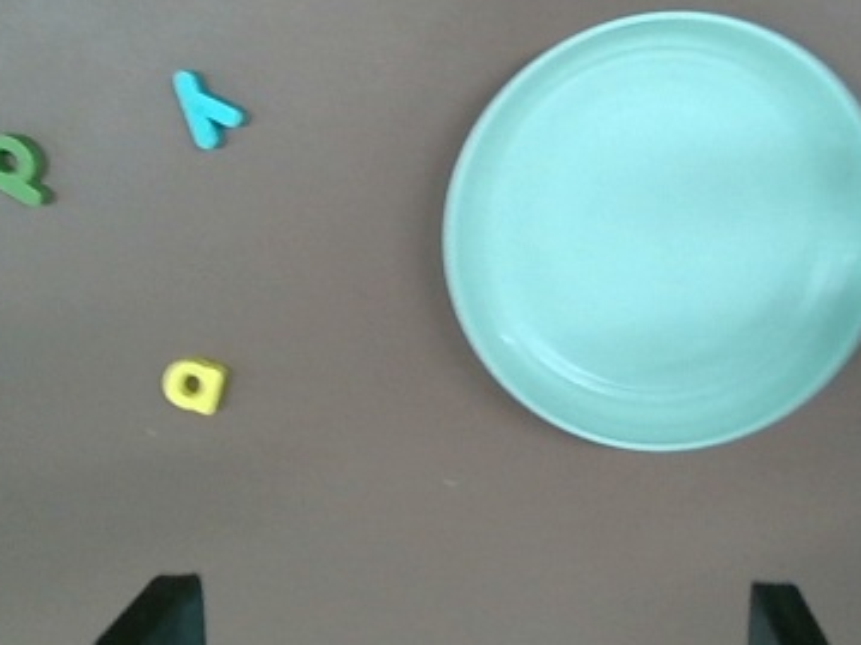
Calculate the tool-frame translation, excluding approach, that aligns the gripper with the round pale mint-green plate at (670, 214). Give it in inches. Just the number. Count right and up as positive.
2.8, 2.0
How far back from the lens is the round pale mint-green plate (inches)? Just the number.
17.0
